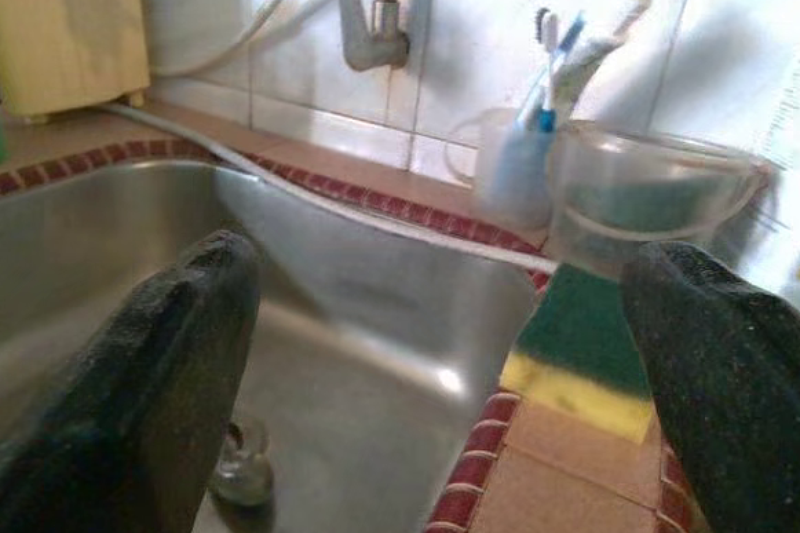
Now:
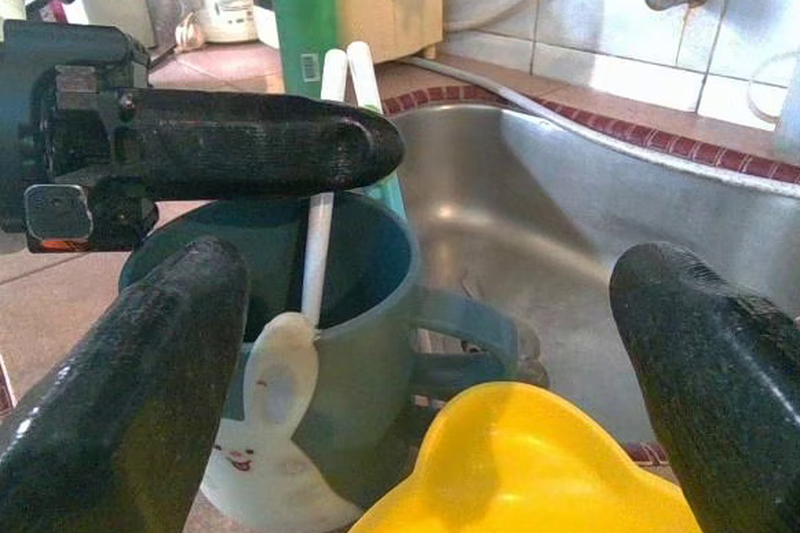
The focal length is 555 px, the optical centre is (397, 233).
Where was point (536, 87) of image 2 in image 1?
[251, 143]
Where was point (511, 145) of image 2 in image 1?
[230, 205]
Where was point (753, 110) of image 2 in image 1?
[453, 170]
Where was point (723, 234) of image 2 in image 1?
[438, 293]
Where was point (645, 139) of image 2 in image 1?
[360, 199]
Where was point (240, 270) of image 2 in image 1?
on the gripper
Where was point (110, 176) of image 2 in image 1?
out of view
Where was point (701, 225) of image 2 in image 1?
[418, 284]
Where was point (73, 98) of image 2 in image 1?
out of view
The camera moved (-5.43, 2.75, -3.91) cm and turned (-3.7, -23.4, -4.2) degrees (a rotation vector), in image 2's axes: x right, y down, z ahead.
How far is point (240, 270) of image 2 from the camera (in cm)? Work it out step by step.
Same point in image 1: it moves with the camera, so can't triangulate
Depth by eye ~ 9.5 cm
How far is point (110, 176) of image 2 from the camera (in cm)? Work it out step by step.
Same point in image 1: out of view, so can't triangulate
Depth by eye ~ 13.1 cm
